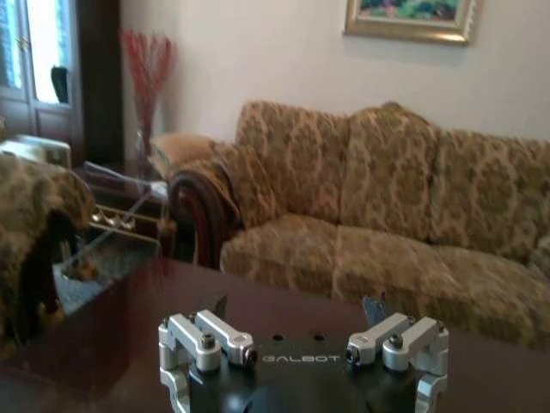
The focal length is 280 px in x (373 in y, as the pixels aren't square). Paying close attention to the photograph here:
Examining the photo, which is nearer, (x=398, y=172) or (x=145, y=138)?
(x=398, y=172)

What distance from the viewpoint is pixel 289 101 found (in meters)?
2.130

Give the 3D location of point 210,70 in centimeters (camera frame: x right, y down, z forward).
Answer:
(-53.7, -83.3, 222.1)

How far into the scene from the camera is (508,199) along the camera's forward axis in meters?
1.588

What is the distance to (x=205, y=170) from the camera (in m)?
1.428

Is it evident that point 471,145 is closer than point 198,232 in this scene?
No

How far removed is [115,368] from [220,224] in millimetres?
867

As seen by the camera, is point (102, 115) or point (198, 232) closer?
point (198, 232)

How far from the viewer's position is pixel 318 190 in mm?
1818

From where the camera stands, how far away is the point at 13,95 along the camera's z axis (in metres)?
2.170

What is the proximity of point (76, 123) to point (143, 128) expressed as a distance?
0.472 metres

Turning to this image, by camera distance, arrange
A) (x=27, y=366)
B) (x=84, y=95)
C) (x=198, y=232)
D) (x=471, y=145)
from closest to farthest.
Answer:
1. (x=27, y=366)
2. (x=198, y=232)
3. (x=471, y=145)
4. (x=84, y=95)

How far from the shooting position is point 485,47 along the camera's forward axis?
5.928 ft

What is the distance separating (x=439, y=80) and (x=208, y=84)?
1.701 metres

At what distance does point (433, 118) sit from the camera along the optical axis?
1.936 m

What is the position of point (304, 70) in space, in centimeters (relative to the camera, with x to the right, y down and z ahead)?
(19.6, -78.1, 207.2)

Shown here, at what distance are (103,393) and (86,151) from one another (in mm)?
2093

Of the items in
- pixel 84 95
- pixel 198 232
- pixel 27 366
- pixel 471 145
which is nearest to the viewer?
pixel 27 366

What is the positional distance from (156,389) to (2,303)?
0.726m

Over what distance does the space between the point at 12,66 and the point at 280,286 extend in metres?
2.495

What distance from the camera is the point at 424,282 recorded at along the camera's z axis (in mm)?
1194

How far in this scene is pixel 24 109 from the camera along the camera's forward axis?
2160 mm

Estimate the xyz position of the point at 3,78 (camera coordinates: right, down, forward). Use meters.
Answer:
(-2.177, -0.780, 2.206)
